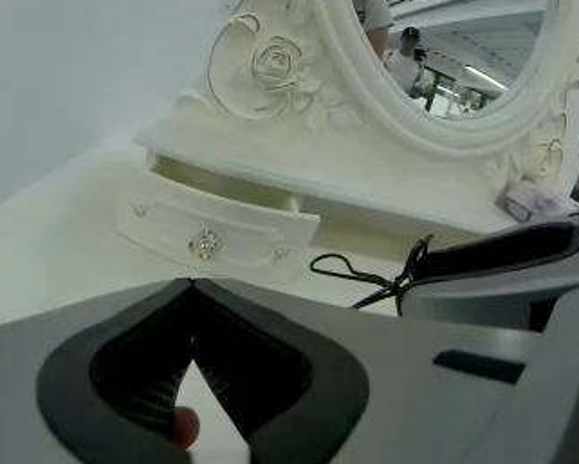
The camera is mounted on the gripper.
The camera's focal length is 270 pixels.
What depth would a depth sensor at the camera report for the surface at 89,2?
Answer:
8.8 in.
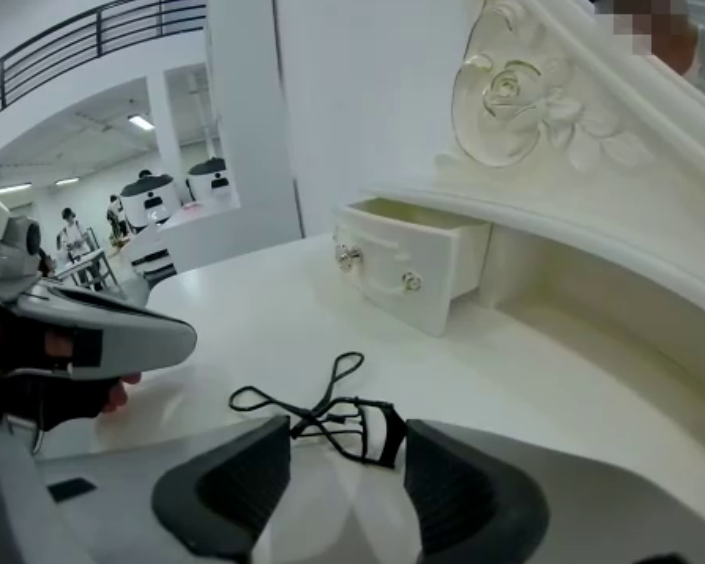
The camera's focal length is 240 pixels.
What depth would a depth sensor at the camera report for the surface at 434,385?
Answer:
5.1 in.
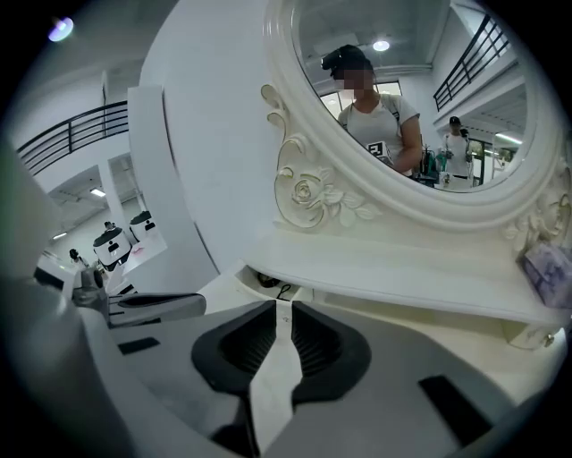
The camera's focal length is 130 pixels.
What depth would a depth sensor at the camera report for the surface at 271,111?
Answer:
8.0 in.
